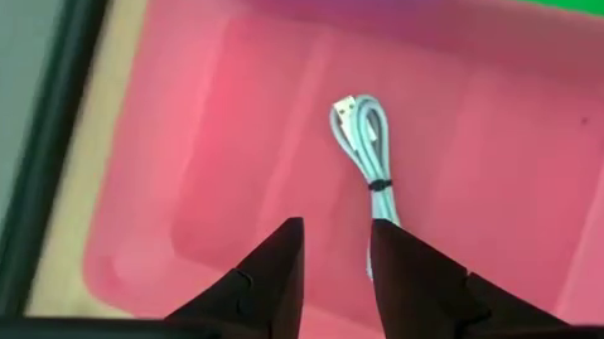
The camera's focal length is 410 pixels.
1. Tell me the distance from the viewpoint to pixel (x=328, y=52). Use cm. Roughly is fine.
24 cm
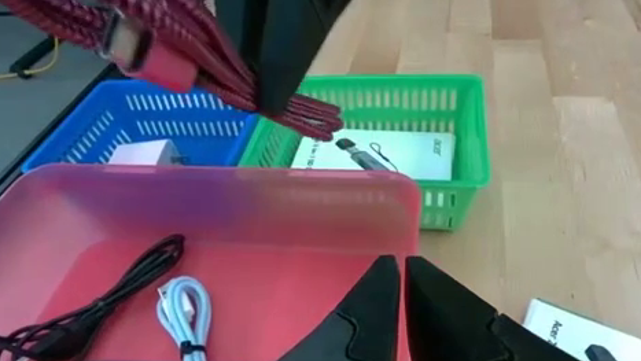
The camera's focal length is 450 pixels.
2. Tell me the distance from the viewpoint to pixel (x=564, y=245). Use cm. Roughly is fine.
27 cm
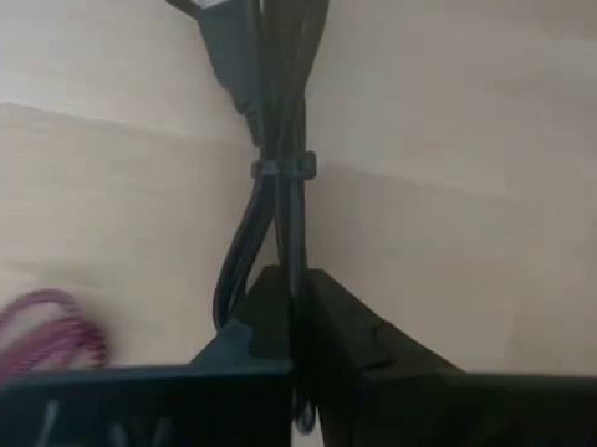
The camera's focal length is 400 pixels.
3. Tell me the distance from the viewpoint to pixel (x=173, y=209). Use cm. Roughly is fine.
12 cm
